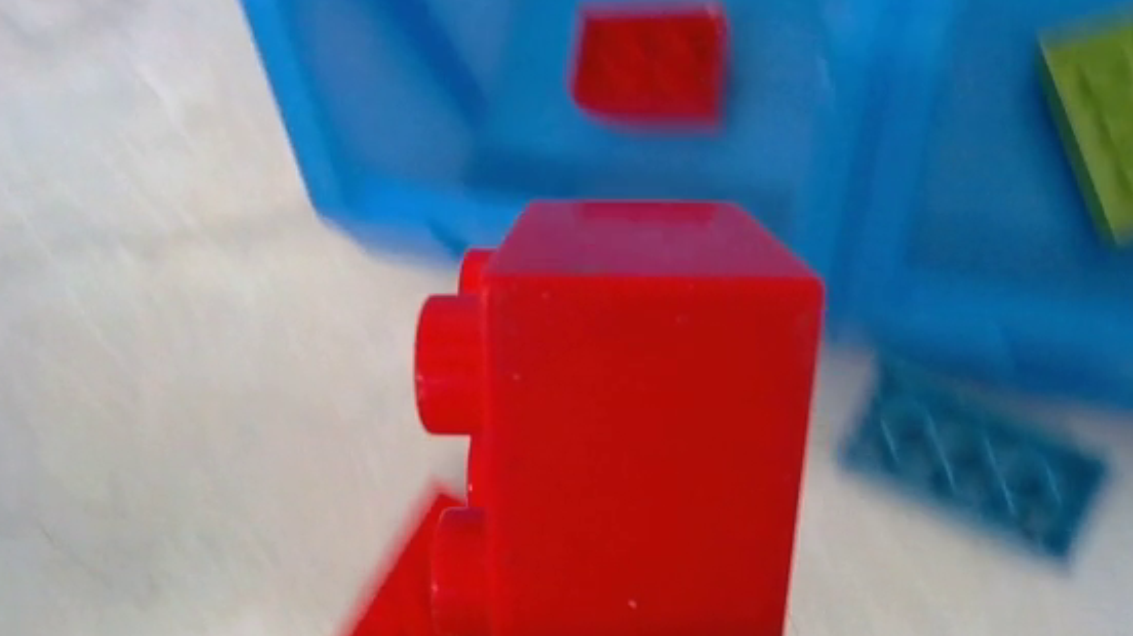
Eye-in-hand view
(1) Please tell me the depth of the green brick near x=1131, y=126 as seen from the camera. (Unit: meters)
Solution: approximately 0.228 meters
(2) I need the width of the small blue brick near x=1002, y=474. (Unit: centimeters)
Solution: approximately 2.9 centimeters
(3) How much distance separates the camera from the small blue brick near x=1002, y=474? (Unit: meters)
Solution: approximately 0.212 meters
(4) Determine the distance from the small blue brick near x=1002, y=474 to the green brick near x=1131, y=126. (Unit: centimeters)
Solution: approximately 11.0 centimeters
